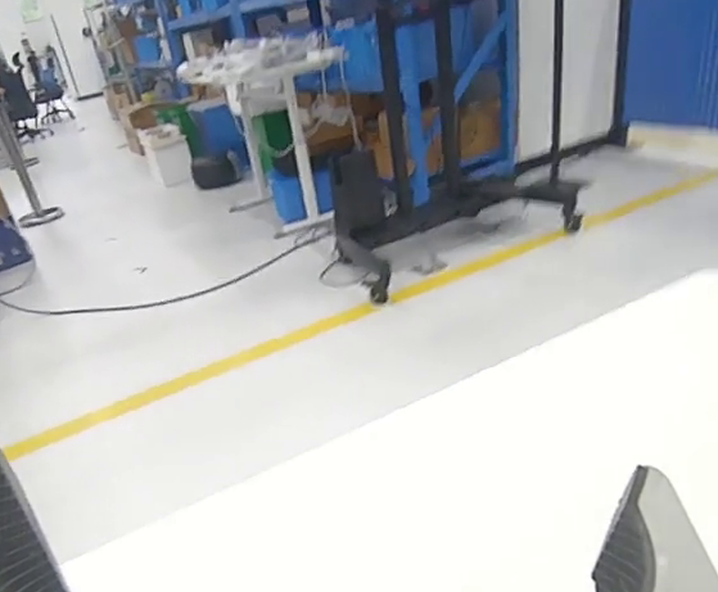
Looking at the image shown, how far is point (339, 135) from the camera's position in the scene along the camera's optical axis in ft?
10.474

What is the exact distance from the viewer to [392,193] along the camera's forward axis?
9.520 ft

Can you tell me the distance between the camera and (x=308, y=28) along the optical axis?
4.177 metres

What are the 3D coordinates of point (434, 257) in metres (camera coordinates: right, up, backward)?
(0.312, 0.152, -2.654)

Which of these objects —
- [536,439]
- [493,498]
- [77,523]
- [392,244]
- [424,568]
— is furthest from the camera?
[392,244]

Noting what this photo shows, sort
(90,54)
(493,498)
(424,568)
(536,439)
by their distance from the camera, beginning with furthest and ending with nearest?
(90,54) → (536,439) → (493,498) → (424,568)

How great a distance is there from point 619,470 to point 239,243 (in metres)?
2.830

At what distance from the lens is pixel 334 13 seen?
3.786 m

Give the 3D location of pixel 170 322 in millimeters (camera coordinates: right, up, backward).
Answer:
(-743, -101, -2433)

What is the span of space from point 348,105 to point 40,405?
6.596 feet

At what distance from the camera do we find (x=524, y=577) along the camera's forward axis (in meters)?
0.368

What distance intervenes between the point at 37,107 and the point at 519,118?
5.552 m

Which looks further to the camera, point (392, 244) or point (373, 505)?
point (392, 244)

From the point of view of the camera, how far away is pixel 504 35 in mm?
3078

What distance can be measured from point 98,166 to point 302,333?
4.023 metres

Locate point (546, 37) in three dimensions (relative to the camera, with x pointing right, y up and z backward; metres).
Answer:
(0.871, 1.182, -3.197)

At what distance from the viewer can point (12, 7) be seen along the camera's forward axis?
20.865 feet

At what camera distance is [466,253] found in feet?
8.629

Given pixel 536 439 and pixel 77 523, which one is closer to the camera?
pixel 536 439

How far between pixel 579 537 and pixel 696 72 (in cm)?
337.1

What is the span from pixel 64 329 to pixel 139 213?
5.124ft

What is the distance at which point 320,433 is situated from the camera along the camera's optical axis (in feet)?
5.380

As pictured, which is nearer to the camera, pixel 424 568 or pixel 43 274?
pixel 424 568
